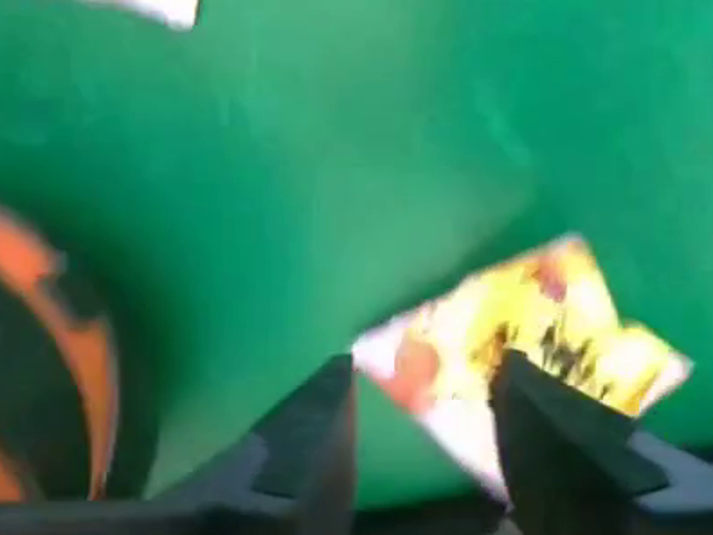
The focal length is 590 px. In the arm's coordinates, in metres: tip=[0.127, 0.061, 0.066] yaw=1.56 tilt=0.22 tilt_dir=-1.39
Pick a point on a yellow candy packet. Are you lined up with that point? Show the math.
Yellow candy packet: at (532, 307)
Going straight down, the gripper lands at: (463, 247)
Error right in the picture ≈ 0.021 m
Error up in the picture ≈ -0.012 m
Picture right, in the arm's axes = (cos(yaw), sin(yaw)) = (cos(1.56), sin(1.56)) = (0.011, 1.000)
Picture up, in the arm's axes = (-sin(yaw), cos(yaw)) = (-1.000, 0.011)
Move = error right · picture right + error up · picture up = 0.021 · (0.011, 1.000) + (-0.012) · (-1.000, 0.011) = (0.012, 0.021) m
Target = tip + move = (0.127, 0.061) + (0.012, 0.021) = (0.139, 0.082) m
Length of the move = √(0.012² + 0.021²) = 0.024 m
Lined up (within 0.02 m)? 0.024 ≥ 0.02, so no
